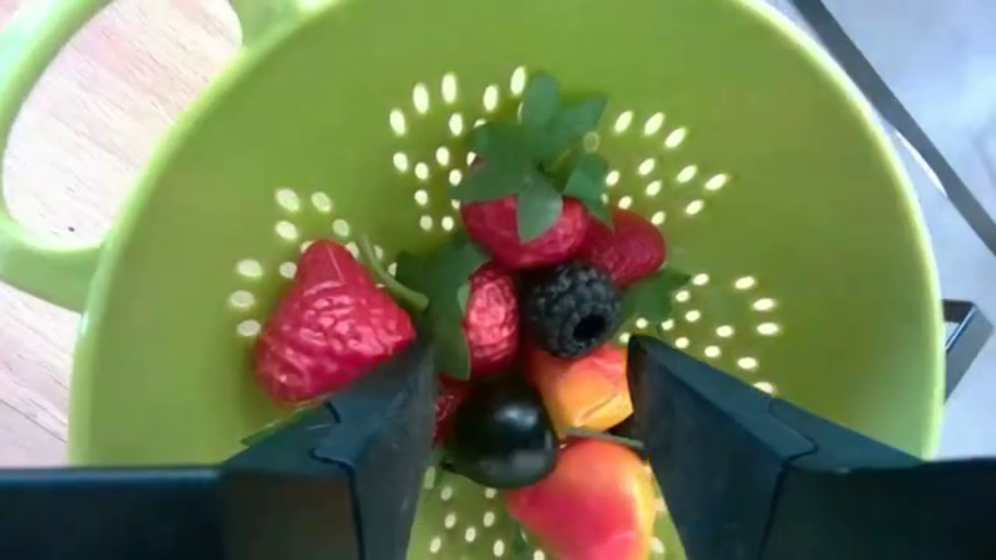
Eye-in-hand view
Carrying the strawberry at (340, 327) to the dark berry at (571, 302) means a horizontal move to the right in the frame.
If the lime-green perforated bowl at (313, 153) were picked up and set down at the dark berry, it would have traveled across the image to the right.
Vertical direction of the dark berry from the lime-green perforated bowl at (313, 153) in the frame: down
